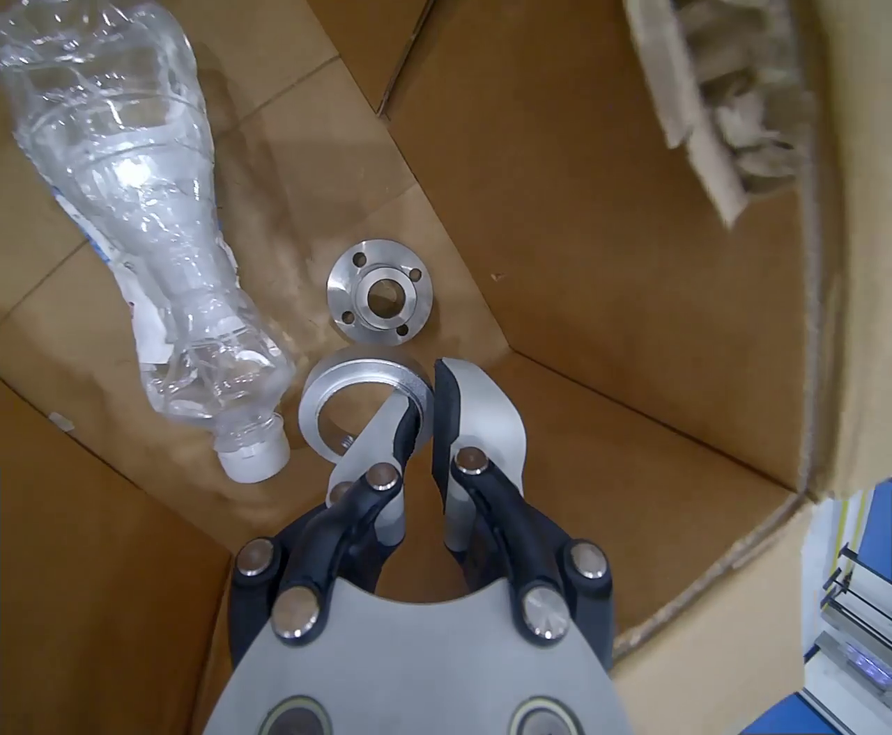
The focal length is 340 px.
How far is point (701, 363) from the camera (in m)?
0.091
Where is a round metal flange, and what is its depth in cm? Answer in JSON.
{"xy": [398, 374], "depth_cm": 11.3}
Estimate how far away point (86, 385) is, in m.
0.156
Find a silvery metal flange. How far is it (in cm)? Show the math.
Pixel: (398, 317)
Edges: (327, 292), (432, 292)
Span in the image = 432 - 327 = 105 px
True span ≈ 5.5 cm
Distance = focal length × true span / span in the image = 340 × 5.5 / 105 = 17.8 cm
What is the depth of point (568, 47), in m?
0.061
